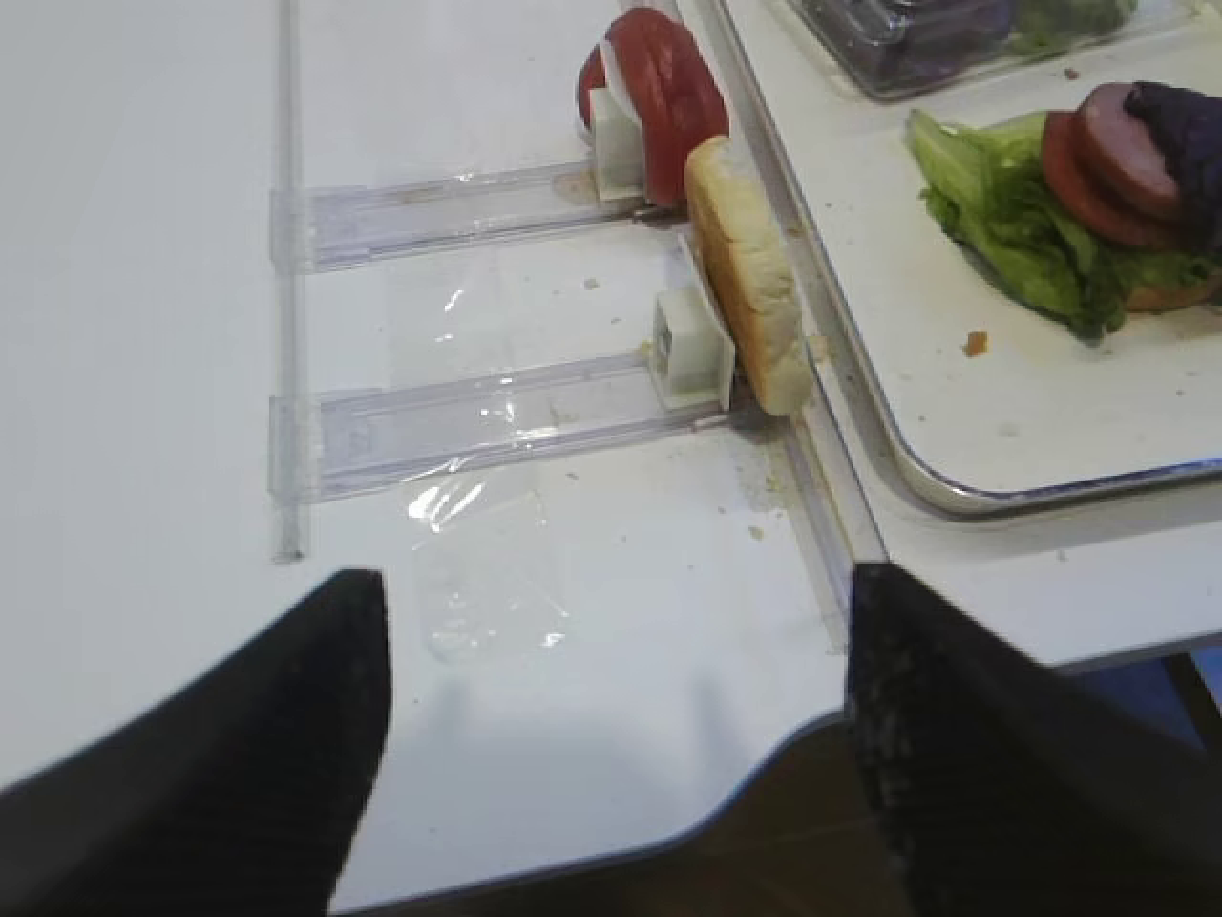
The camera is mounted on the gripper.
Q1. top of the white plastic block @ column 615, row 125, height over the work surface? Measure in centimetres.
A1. 5.3

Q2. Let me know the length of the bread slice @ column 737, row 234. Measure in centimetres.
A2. 8.2

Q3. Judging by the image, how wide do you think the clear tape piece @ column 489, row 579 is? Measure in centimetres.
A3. 4.4

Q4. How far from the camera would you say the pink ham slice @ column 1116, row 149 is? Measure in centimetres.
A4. 32.0

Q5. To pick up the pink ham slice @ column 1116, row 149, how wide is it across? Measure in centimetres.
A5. 2.5

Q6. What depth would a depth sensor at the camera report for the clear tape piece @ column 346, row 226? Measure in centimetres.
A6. 37.5

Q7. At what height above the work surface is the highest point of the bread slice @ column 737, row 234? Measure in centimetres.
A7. 8.9

